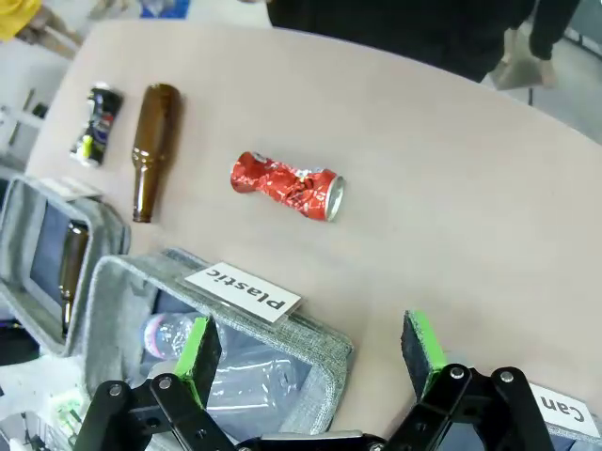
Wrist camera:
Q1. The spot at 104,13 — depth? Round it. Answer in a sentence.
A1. The estimated depth of the spot at 104,13 from the camera is 123 centimetres.

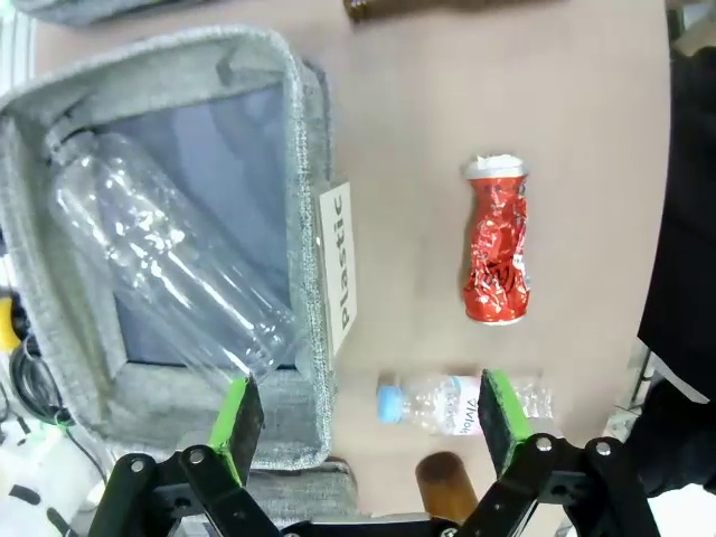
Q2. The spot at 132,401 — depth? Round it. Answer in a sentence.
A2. The estimated depth of the spot at 132,401 from the camera is 32 centimetres.

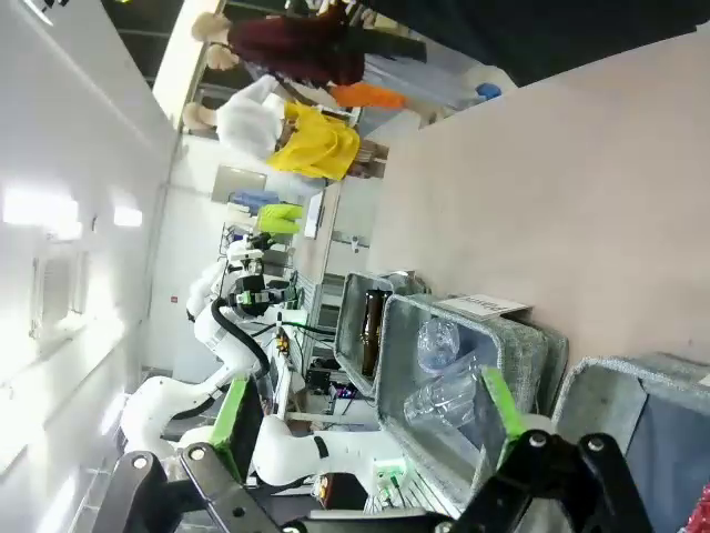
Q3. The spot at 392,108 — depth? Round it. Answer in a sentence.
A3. The estimated depth of the spot at 392,108 from the camera is 234 centimetres.

